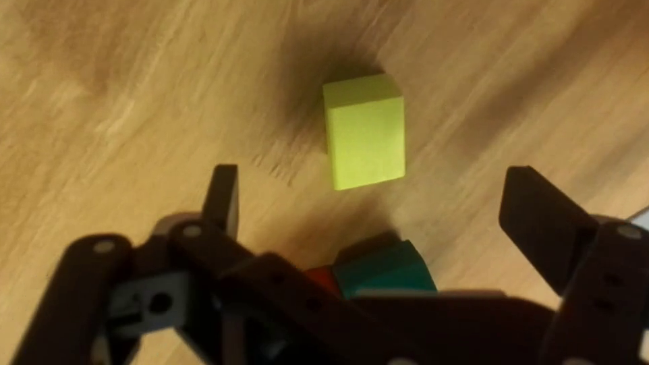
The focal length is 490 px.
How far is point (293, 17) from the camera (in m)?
0.189
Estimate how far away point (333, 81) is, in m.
0.201
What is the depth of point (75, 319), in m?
0.086
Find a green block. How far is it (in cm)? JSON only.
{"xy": [363, 99], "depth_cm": 18.0}
